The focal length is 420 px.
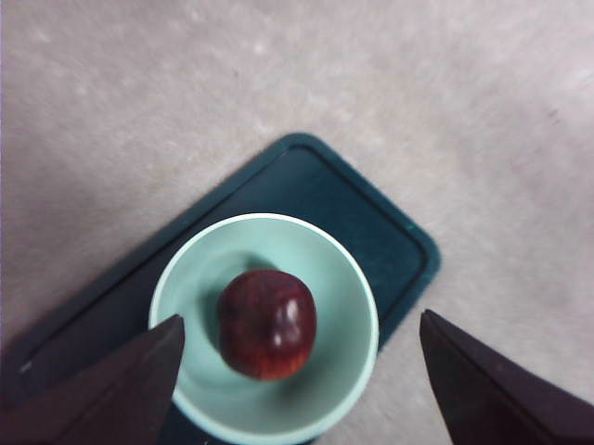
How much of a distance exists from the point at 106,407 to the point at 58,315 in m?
0.197

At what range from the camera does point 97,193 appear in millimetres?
294

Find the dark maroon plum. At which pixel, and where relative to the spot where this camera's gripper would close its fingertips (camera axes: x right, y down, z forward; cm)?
(267,323), offset (-2.1, 2.5, 10.7)

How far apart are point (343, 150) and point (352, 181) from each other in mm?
35

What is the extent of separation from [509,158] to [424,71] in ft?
0.393

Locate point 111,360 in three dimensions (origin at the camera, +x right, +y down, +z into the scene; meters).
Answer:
(-0.043, 0.031, 0.094)

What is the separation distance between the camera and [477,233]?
35.4cm

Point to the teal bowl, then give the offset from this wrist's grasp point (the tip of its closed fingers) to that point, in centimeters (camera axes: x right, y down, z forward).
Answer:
(345, 269), offset (2.4, -0.1, 13.4)

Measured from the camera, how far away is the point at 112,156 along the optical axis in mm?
308

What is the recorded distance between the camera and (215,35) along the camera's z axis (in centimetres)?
38.3

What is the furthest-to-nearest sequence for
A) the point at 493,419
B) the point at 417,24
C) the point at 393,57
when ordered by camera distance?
1. the point at 417,24
2. the point at 393,57
3. the point at 493,419

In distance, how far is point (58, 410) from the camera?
75 mm

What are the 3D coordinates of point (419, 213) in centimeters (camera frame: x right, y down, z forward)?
(9.5, -0.8, 34.9)

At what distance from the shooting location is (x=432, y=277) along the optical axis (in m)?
0.319

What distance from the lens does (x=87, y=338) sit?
25.0cm

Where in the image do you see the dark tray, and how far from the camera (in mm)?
(316, 181), 335 mm

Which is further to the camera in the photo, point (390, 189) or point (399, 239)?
point (390, 189)

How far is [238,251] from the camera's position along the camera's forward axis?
0.899 feet

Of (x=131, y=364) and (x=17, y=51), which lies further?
(x=17, y=51)

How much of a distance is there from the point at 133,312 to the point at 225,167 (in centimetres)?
12.6
